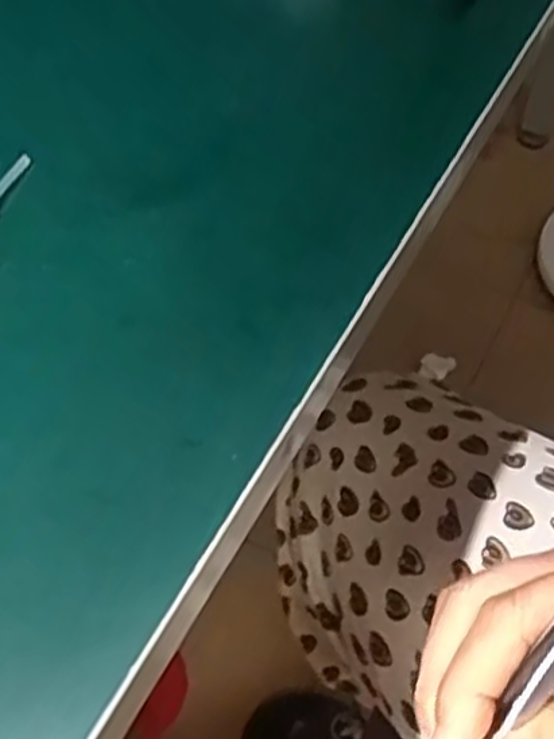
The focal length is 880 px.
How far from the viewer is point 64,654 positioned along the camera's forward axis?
220mm

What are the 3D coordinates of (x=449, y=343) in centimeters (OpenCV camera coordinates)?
(21.5, -3.3, 108.4)

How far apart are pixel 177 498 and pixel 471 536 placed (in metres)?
0.283

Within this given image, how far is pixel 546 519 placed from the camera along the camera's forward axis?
473mm

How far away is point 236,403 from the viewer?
0.260 meters

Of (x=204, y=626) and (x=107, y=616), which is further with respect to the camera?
(x=204, y=626)

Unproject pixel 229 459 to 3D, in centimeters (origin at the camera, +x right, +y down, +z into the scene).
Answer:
(-1.3, 2.5, 24.9)

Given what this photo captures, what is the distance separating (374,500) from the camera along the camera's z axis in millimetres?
525

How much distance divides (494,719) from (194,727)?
27.83 inches

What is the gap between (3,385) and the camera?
26.7 centimetres

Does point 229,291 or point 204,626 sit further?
point 204,626

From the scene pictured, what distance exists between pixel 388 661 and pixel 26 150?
0.328 metres

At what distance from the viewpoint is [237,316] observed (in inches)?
11.05

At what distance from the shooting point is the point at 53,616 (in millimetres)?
225

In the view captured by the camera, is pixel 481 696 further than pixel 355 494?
No

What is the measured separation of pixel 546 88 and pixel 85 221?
0.961 meters

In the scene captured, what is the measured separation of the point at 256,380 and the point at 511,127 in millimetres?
1062

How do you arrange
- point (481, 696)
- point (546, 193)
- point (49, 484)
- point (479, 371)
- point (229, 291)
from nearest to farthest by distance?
point (481, 696) < point (49, 484) < point (229, 291) < point (479, 371) < point (546, 193)

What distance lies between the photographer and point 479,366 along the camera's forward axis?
1.091 m

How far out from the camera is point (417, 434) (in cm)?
53.4

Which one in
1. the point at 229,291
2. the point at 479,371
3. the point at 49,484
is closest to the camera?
the point at 49,484

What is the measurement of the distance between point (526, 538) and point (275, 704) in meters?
0.484

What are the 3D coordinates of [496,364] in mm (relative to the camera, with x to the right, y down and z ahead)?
(276, -6, 1088)
